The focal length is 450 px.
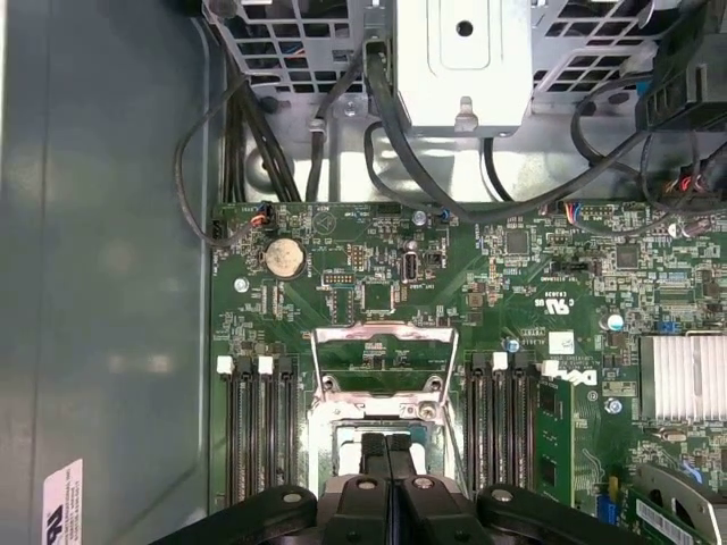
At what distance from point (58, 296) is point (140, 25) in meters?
0.108

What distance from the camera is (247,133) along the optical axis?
0.846 ft

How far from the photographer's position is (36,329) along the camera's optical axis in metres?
0.113

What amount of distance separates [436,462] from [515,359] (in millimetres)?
67

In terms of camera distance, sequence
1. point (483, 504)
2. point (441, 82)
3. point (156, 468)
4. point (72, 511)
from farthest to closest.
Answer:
point (156, 468), point (441, 82), point (72, 511), point (483, 504)

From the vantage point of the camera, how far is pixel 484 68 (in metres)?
0.160

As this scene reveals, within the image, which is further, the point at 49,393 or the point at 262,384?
the point at 262,384

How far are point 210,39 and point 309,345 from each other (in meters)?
0.170

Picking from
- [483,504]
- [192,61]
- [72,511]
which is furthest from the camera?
[192,61]

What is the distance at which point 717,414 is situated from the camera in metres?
0.222

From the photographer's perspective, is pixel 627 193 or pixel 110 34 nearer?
pixel 110 34

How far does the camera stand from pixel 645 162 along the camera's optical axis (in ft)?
0.753

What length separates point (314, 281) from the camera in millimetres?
239

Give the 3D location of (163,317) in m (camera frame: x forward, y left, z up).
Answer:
(0.189, 0.083, -0.017)

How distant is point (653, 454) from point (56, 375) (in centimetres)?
26.7

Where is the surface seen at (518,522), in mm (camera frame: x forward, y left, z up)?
(97, -34, -53)

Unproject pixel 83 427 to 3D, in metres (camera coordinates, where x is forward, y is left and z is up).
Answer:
(0.135, 0.084, -0.045)

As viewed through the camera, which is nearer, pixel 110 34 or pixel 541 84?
pixel 110 34

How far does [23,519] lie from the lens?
112mm

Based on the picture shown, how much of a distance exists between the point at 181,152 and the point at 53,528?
148mm

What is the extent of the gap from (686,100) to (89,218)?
0.691 ft

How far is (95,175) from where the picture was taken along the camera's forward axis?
13.5 centimetres

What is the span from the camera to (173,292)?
0.199 meters
